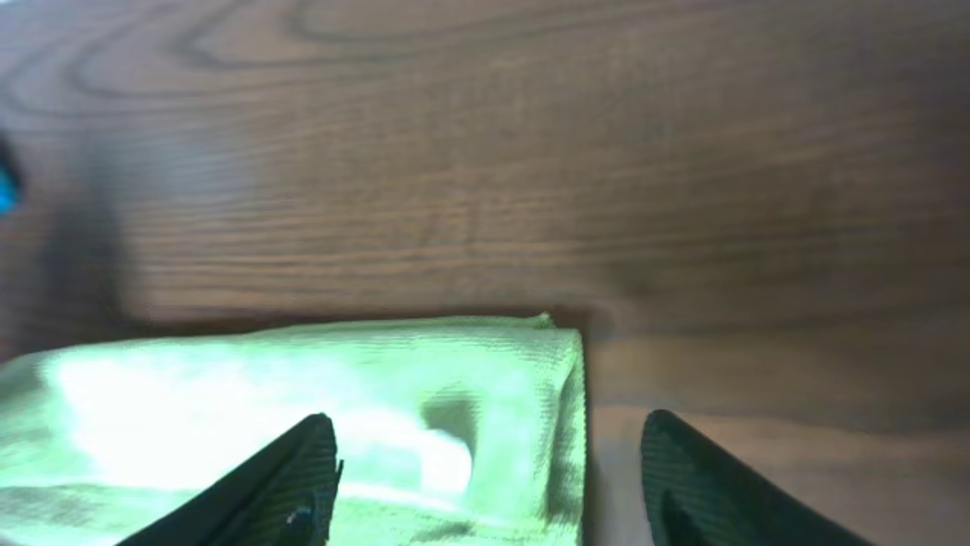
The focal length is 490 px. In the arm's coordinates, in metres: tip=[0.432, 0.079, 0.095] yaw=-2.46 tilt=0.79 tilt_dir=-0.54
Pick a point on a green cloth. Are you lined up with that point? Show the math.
Green cloth: pixel (449, 395)
Spot straight below the gripper: (558, 439)
Error right in the image ≈ -0.038 m
Error up in the image ≈ 0.015 m
Image right, in the arm's axes = (cos(yaw), sin(yaw)) = (cos(-2.46), sin(-2.46)) = (-0.777, -0.630)
Image up, in the arm's axes = (-sin(yaw), cos(yaw)) = (0.630, -0.777)
Move = error right × image right + error up × image up = -0.038 × (-0.777, -0.630) + 0.015 × (0.630, -0.777) = (0.039, 0.012) m
New position = tip + move = (0.432, 0.079) + (0.039, 0.012) = (0.471, 0.091) m
Distance to move = √(0.039² + 0.012²) = 0.041 m
Lined up (within 0.02 m)? 0.041 ≥ 0.02, so no
